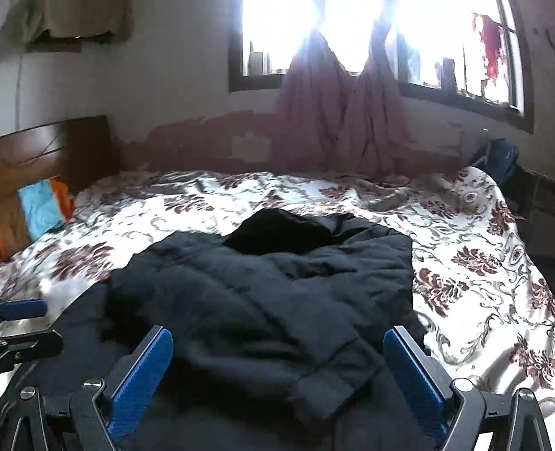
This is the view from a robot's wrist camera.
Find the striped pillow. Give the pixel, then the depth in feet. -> I don't see the striped pillow anywhere in the frame.
